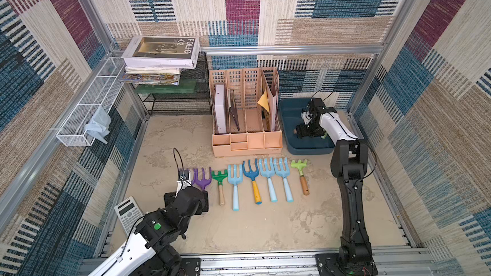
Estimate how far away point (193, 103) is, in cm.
123.0
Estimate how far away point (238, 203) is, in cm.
89.4
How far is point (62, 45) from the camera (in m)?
0.70
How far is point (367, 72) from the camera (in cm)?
107.6
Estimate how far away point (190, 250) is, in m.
0.80
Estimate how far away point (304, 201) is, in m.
0.91
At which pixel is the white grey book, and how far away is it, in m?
(220, 102), 0.984 m
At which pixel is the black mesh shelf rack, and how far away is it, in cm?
(192, 93), 96.8 cm
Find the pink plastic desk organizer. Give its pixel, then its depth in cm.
(240, 105), 122.3 cm
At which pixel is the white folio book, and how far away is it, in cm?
(163, 52), 84.6 cm
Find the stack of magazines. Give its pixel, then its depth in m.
(150, 75), 0.839 m
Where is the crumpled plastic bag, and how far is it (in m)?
(98, 127), 0.672 m
